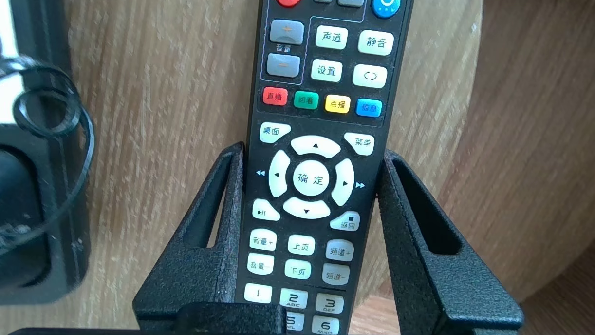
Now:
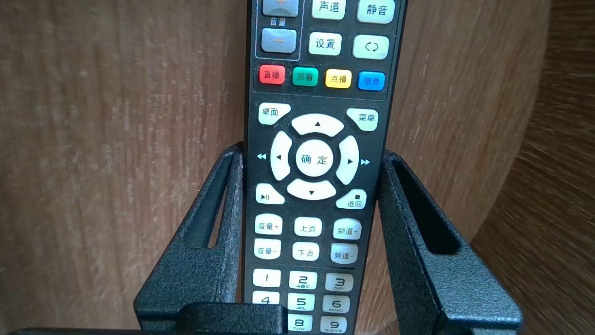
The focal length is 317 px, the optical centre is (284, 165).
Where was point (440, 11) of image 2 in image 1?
[585, 104]
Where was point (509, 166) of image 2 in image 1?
out of view
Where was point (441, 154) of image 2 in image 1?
[564, 193]
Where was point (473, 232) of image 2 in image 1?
[574, 254]
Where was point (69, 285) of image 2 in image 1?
hidden
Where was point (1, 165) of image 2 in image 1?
hidden
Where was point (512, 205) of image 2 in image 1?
out of view
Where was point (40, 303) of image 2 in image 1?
hidden
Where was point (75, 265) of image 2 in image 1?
hidden
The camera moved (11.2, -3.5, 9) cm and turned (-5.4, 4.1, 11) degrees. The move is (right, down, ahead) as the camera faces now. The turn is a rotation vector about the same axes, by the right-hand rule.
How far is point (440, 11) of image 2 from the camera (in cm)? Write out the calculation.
In image 1: (585, 104)
Lens distortion: small
Corrected for the turn = (585, 104) rotated by (5.4, -4.1, -11) degrees = (534, 24)
Disparity in x = 534 - 440 = 94 px
Pixels from centre = 534 - 284 = 250 px
Depth = (focal length * move right - pixels from centre * move ahead) / disparity = (317 * 11.2 - 250 * 9) / 94 = (3550.4 - 2250) / 94 = 1300.4 / 94 = 13.8 cm
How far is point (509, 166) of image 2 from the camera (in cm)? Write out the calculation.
In image 1: out of view, so can't triangulate
Depth ~ 15.9 cm
